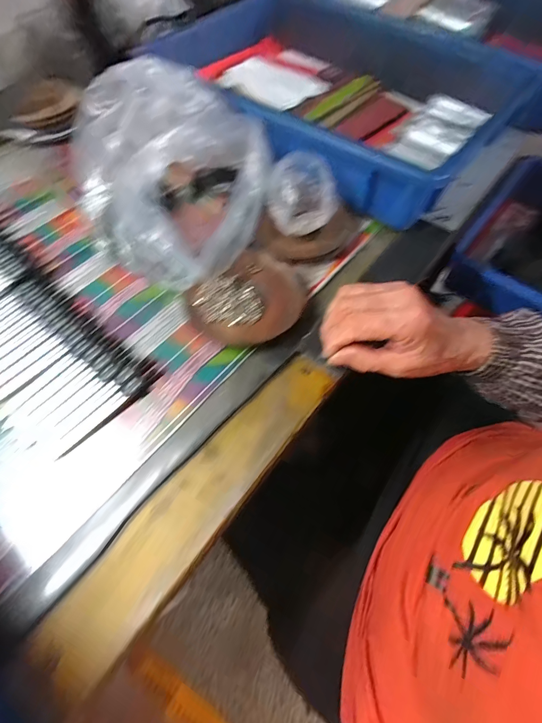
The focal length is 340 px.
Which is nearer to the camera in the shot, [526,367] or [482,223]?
[526,367]

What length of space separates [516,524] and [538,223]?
575 millimetres

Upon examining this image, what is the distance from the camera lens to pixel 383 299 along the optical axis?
10.10 inches

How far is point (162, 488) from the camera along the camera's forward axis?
0.880 feet

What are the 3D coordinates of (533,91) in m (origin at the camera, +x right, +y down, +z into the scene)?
(0.347, -0.357, 0.453)

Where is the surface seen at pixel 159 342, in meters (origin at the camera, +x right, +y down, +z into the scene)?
(-0.104, -0.018, 0.319)

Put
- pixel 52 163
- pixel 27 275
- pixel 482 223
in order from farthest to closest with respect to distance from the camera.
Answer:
pixel 482 223 → pixel 52 163 → pixel 27 275

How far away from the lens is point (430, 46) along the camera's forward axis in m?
0.470

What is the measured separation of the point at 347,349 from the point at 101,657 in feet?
0.861

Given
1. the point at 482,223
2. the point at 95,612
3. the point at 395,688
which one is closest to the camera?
the point at 95,612

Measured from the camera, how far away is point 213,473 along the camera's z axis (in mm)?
271

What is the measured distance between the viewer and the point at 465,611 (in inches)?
8.84

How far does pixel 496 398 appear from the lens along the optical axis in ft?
1.042

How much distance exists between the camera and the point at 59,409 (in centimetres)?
29.3

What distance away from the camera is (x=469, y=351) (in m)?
0.272

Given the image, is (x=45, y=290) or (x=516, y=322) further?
(x=45, y=290)

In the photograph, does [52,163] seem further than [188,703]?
No

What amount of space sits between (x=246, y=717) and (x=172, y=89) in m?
1.043

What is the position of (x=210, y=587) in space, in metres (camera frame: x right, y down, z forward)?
(-0.138, 0.516, 0.785)

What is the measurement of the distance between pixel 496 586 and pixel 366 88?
0.624 m

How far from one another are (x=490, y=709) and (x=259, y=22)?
87.4 cm

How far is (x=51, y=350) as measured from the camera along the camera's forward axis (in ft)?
1.057

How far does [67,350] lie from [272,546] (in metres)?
0.314
